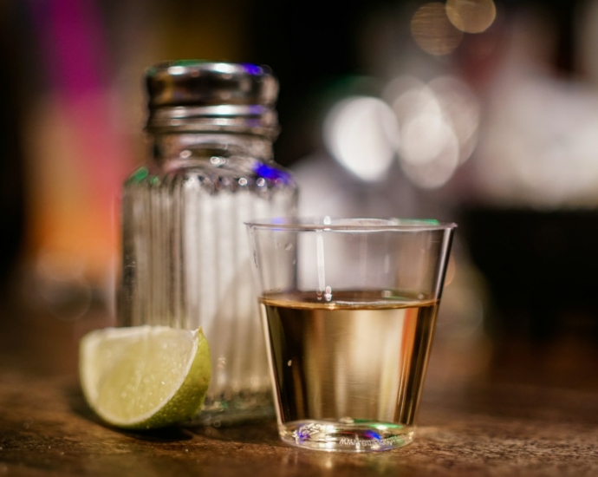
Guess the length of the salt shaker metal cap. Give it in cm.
approximately 3.2 centimeters

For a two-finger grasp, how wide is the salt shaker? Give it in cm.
approximately 4.3 centimeters

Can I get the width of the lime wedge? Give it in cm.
approximately 3.0 centimeters

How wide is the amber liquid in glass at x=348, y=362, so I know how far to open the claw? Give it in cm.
approximately 3.5 centimeters

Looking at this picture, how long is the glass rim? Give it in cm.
approximately 4.8 centimeters

